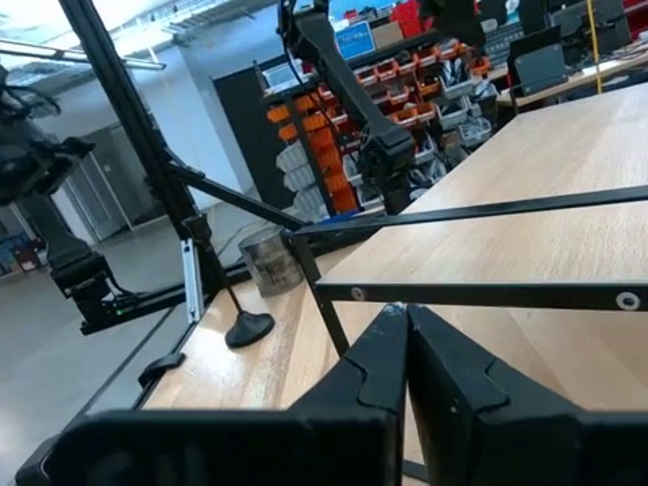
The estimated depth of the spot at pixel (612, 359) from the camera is 31.3 centimeters.
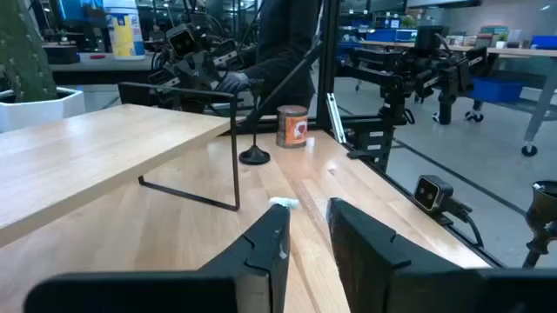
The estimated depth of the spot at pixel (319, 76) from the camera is 76.5 centimeters.
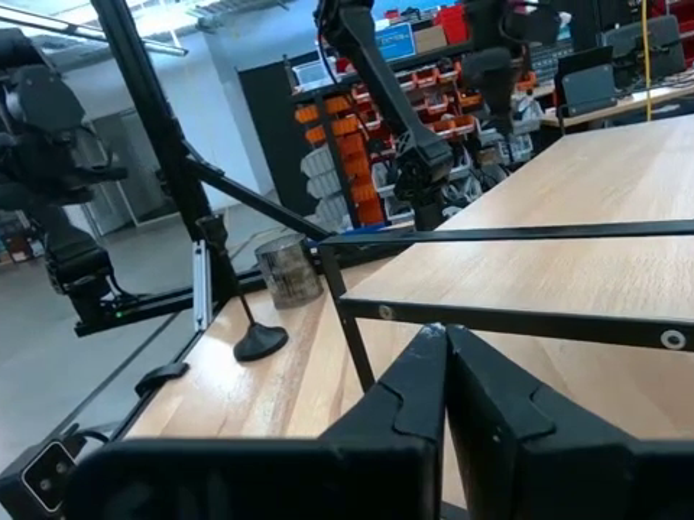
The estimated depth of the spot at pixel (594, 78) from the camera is 200.3 centimeters.
